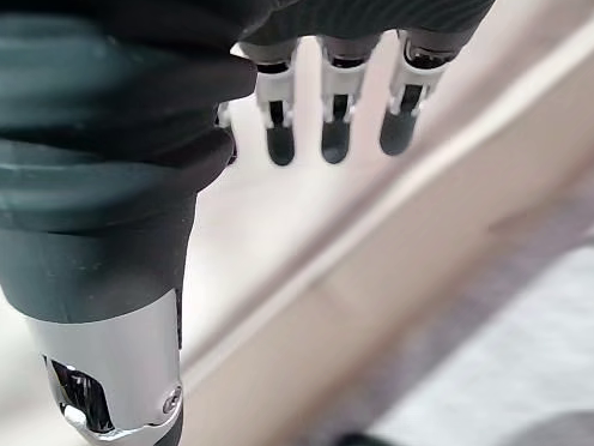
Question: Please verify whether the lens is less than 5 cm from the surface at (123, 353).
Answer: Nope

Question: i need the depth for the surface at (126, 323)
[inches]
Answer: 2.6 in

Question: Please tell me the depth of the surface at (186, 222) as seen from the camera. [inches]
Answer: 2.6 in

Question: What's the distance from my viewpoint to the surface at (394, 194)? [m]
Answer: 0.442 m

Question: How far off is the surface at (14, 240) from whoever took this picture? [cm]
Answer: 5.4 cm

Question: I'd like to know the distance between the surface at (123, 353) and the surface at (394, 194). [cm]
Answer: 40.3 cm

